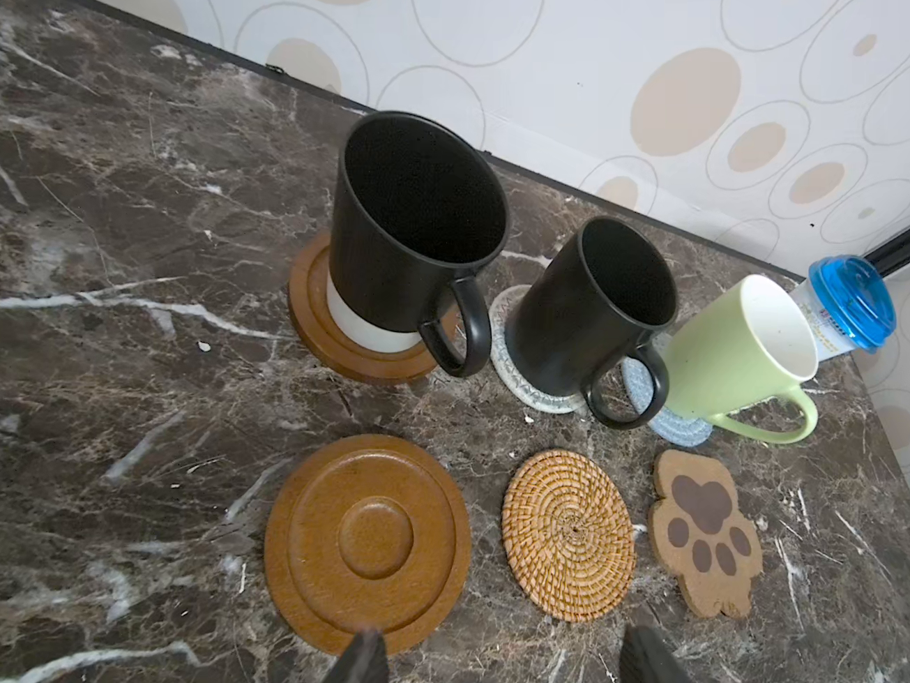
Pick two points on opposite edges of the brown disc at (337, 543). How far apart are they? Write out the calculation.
True size ≈ 10.7 cm
Edges: (264, 545), (470, 542)
Size in pixels = √((470 - 264)² + (545 - 542)²) = 206 px
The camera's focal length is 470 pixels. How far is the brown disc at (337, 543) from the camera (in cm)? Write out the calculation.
Depth = focal length × true size / size in pixels = 470 × 10.7 / 206 = 24.4 cm
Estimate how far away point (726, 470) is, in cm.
41.5
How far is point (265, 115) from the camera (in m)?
0.34
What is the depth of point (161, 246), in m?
0.27
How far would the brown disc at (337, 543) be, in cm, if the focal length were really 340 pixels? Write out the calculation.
Depth = focal length × true size / size in pixels = 340 × 10.7 / 206 = 17.7 cm
